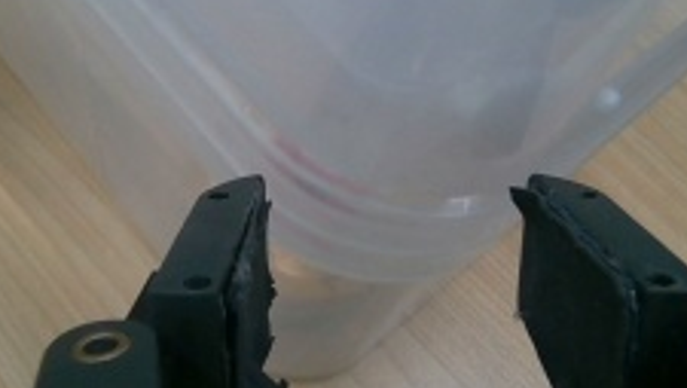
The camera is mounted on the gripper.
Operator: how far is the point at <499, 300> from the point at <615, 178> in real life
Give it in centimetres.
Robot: 8 centimetres
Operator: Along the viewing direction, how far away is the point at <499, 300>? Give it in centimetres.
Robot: 23 centimetres
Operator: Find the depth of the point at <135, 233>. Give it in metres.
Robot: 0.21 metres
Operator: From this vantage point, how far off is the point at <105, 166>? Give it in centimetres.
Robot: 21 centimetres
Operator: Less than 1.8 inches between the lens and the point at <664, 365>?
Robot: Nope
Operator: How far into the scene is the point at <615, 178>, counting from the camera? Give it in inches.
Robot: 11 inches
